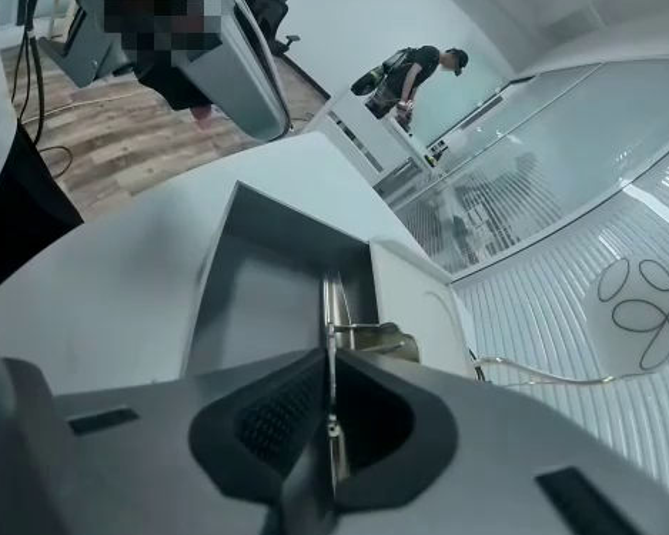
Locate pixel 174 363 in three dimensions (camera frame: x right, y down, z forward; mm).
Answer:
(-94, 60, 107)

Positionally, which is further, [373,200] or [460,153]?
[460,153]

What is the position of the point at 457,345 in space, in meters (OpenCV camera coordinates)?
(0.123, 0.081, 0.200)

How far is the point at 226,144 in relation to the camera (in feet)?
3.949

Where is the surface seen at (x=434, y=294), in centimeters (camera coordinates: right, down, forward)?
(10.1, 2.9, 21.1)

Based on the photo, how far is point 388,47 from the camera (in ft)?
7.040

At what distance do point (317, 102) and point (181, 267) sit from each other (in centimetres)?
342.6

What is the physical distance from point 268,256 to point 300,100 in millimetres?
2951

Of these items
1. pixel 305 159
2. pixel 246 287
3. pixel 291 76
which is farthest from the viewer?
pixel 291 76

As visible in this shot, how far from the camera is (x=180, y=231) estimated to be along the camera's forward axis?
0.137 metres

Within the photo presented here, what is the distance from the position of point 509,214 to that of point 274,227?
0.926 meters

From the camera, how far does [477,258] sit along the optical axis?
2.320ft

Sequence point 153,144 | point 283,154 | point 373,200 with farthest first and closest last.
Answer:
point 153,144
point 373,200
point 283,154

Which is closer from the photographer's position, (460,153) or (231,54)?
(231,54)

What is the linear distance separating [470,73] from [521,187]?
305.4 cm

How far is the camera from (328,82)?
2.680 meters

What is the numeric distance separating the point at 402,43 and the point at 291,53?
70.31 inches

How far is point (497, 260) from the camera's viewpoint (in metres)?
0.594

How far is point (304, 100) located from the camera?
2304 mm

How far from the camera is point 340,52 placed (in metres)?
2.334

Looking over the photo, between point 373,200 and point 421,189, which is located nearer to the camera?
point 373,200

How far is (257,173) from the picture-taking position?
21.3 cm

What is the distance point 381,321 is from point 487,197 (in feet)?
3.623
